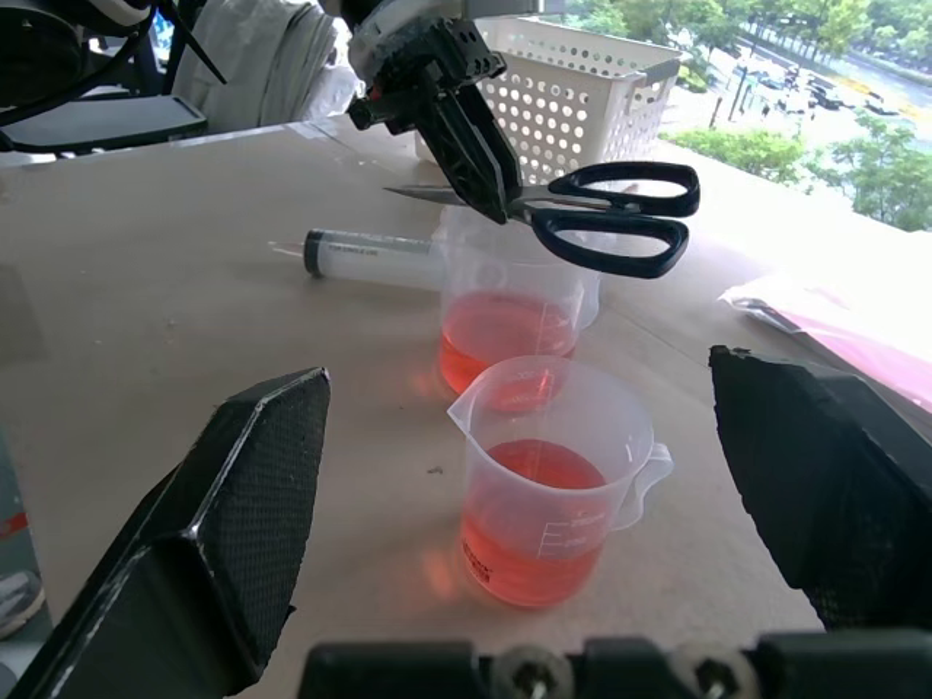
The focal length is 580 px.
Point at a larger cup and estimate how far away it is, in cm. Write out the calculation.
Location: (561, 469)
Opposite edges: (464, 557), (616, 380)
Apparent size = sqrt((616 - 464)**2 + (557 - 380)**2) = 233 px
Physical size ~ 10.5 cm
Distance from the camera = focal length * physical size / apparent size = 580 * 10.5 / 233 = 26.1 cm
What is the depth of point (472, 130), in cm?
28.2
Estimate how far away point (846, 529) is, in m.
0.065
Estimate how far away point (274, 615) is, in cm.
7.3
